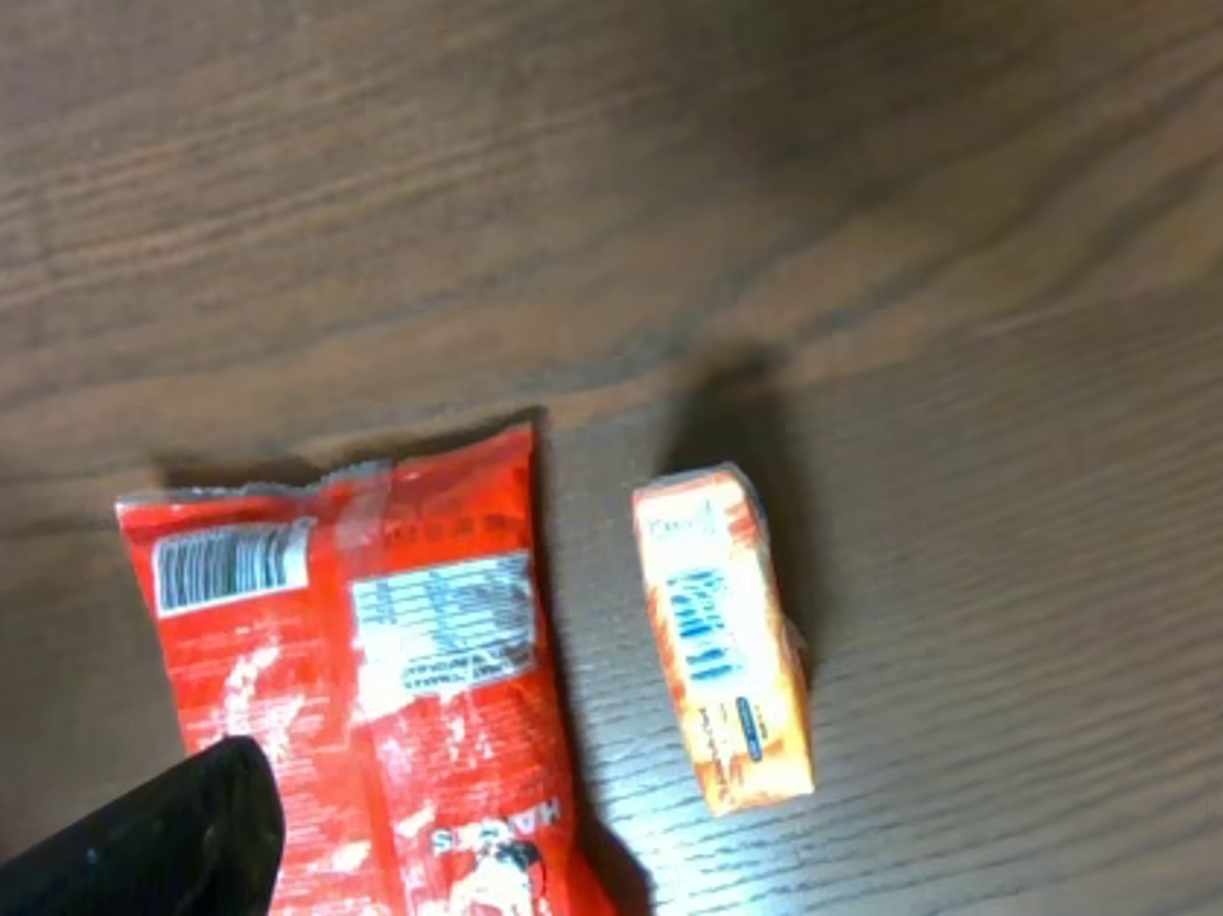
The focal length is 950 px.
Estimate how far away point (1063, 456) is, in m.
0.26
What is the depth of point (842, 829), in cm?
26.0
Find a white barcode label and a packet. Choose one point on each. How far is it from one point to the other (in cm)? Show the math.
White barcode label: pixel (223, 564), depth ≈ 23.5 cm
Packet: pixel (716, 616), depth ≈ 20.8 cm
Offset in the image plane ≈ 12.4 cm
Depth offset = 23.5 - 20.8 = 2.7 cm
Distance = √(offset in the image plane² + depth offset²) = √(12.4² + 2.7²) = 12.7 cm
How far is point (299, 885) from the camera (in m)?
0.24
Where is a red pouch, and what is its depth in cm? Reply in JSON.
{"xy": [340, 593], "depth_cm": 23.2}
